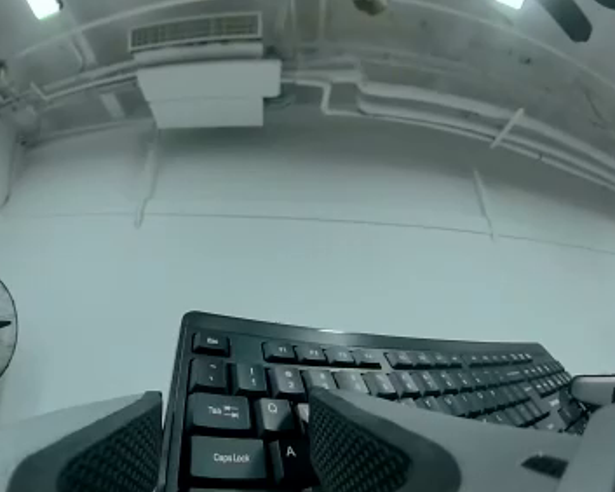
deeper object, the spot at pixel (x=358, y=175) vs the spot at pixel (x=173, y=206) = the spot at pixel (x=358, y=175)
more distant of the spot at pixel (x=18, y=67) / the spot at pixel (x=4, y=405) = the spot at pixel (x=18, y=67)
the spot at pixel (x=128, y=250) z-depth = 1.49 metres
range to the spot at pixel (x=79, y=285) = 1.32 metres
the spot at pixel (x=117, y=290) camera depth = 1.36 metres
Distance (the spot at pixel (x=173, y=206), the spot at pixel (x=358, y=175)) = 1.38 metres
